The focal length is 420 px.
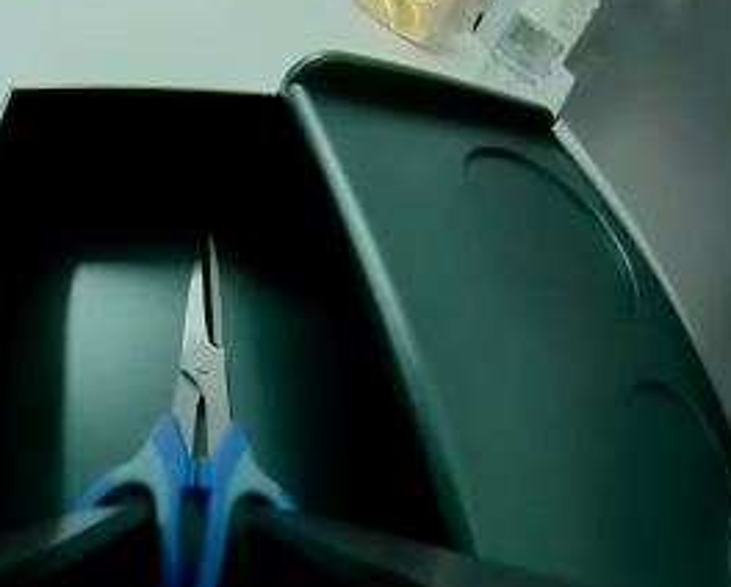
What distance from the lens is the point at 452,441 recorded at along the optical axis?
3.68 inches

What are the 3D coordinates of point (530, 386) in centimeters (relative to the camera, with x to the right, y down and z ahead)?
(4.4, 2.4, 11.4)

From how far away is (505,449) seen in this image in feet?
0.326

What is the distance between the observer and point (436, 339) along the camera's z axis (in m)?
0.107

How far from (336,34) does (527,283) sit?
360 millimetres

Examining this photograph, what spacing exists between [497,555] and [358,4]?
1.824 ft

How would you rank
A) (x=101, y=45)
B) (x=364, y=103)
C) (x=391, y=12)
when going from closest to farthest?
(x=364, y=103)
(x=101, y=45)
(x=391, y=12)

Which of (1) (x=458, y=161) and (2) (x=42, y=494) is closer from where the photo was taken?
(2) (x=42, y=494)

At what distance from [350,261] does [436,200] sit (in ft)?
0.135

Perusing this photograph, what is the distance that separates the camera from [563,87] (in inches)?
16.86

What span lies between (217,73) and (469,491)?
0.291 metres

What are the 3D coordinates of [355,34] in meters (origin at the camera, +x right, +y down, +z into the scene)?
(0.004, -0.263, 0.403)

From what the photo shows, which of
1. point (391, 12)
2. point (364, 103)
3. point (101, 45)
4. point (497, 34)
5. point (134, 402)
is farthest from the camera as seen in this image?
point (497, 34)

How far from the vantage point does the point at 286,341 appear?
0.162 metres

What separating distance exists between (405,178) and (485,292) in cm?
4.4

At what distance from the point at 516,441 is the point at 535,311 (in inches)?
1.72

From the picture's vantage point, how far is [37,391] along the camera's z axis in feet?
0.356

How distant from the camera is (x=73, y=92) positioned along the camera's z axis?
113 millimetres

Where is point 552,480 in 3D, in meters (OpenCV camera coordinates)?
(0.048, 0.044, 0.101)

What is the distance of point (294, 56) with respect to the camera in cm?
32.2

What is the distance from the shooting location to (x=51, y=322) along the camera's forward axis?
0.402ft

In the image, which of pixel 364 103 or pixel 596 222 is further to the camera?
pixel 596 222

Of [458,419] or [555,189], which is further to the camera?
[555,189]
